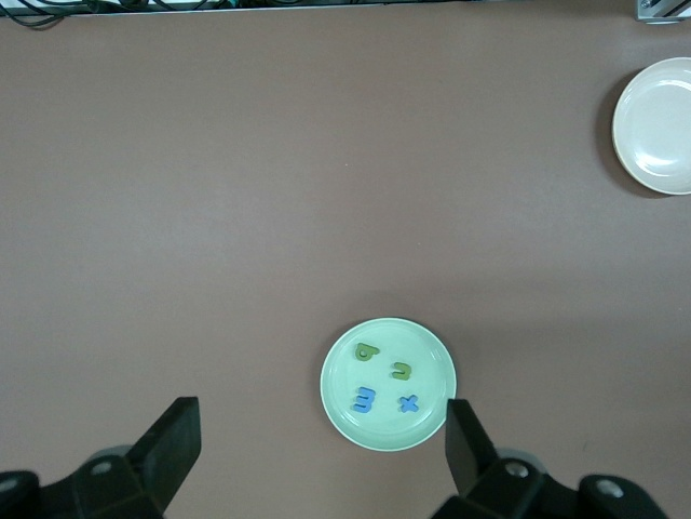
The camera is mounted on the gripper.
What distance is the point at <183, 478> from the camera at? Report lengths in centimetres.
13.8
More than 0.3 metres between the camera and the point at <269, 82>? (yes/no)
yes
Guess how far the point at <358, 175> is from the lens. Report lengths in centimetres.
63.0
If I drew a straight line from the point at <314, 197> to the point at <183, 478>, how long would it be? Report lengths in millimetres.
521
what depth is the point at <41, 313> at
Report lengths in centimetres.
62.8
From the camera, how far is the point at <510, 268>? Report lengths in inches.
25.1
